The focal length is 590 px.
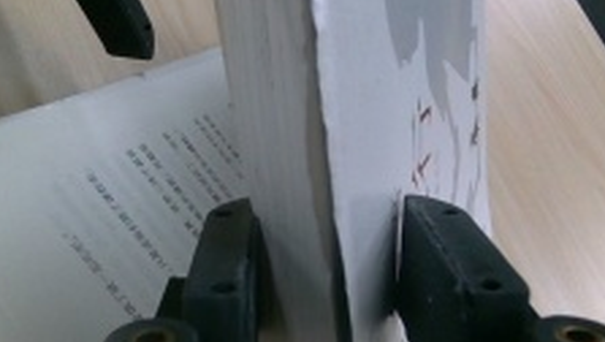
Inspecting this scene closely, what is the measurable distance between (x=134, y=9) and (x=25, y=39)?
0.231ft

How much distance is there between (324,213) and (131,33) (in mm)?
156

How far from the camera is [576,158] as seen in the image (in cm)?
40.4

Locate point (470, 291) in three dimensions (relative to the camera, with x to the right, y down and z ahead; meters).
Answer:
(0.021, 0.015, 0.075)

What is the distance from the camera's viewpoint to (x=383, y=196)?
9.7cm

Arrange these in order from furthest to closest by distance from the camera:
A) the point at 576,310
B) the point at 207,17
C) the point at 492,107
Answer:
the point at 492,107
the point at 576,310
the point at 207,17

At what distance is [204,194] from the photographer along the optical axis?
19.8cm

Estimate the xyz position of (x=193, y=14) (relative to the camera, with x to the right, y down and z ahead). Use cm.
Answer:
(-5.4, -7.8, 29.9)

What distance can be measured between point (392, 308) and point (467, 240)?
0.022 meters

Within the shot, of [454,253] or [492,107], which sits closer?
[454,253]

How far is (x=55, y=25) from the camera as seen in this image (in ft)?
0.848

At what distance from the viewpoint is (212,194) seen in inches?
7.86

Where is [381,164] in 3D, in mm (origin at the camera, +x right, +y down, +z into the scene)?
(13, -1, 96)

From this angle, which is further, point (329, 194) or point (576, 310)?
point (576, 310)

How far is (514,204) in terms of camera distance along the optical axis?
0.353 m

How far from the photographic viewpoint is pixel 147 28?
218 mm

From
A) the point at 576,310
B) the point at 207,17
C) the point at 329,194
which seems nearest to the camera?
the point at 329,194

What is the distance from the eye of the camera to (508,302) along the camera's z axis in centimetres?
7.4

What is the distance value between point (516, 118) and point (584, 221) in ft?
0.257

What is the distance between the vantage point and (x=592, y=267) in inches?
14.34

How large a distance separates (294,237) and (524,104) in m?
0.349

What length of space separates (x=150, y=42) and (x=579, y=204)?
294mm
